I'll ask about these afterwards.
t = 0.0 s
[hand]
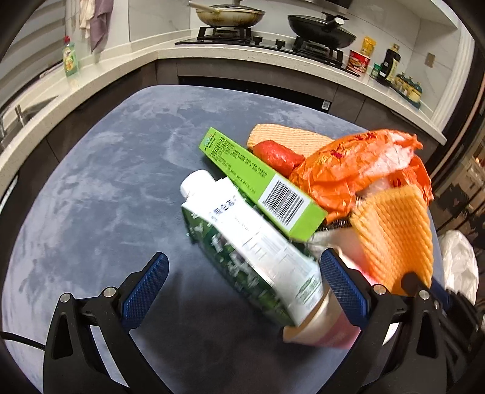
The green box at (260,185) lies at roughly 13.3 cm from the camera.
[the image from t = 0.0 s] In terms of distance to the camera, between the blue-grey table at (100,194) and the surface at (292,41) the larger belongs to the surface at (292,41).
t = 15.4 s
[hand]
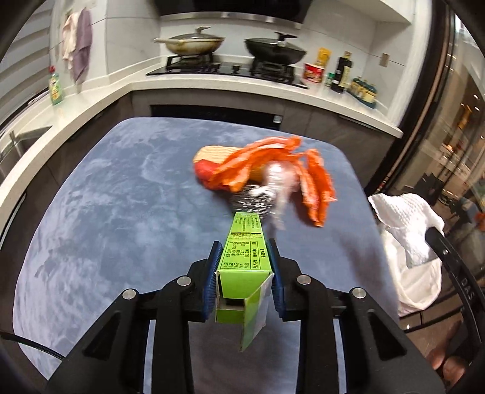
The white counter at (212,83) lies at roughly 61.9 cm from the camera.
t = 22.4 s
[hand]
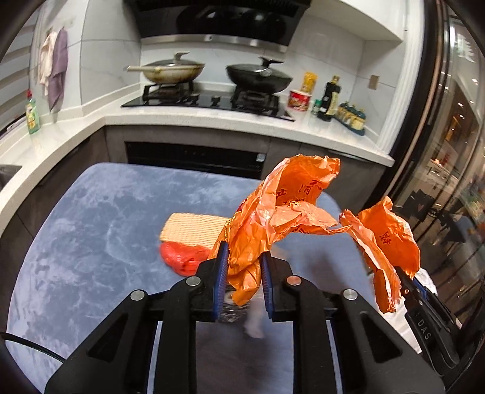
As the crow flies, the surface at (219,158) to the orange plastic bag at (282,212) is 61.4 cm.
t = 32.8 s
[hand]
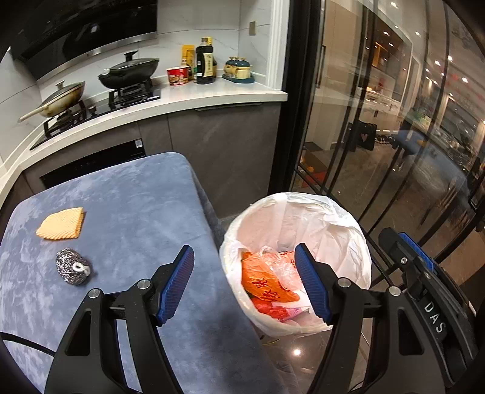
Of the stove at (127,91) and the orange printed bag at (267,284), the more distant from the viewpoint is the stove.
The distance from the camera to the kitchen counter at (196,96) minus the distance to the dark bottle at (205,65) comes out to -12.6 cm.
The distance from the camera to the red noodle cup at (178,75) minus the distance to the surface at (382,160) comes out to 34.1 cm.
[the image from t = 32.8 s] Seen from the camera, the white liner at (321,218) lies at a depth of 34.9 cm.
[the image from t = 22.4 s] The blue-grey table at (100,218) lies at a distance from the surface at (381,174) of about 110.4 cm.
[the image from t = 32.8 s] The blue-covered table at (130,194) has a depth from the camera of 33.9 cm.
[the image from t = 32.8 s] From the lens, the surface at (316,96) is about 65.0 cm away.
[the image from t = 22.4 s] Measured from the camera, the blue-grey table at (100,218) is 28.0 cm away.
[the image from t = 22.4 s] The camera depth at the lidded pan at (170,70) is 62.2 cm.
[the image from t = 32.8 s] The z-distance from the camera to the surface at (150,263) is 24.0 cm.
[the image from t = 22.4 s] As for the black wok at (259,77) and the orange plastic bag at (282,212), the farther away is the black wok.
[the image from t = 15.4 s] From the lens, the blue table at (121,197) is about 27.6 cm away.
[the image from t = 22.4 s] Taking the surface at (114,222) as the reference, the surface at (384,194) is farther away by 50.7 cm.
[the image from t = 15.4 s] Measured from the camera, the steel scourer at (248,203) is 24.8 cm away.
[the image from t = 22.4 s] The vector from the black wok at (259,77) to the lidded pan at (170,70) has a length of 38.3 cm.
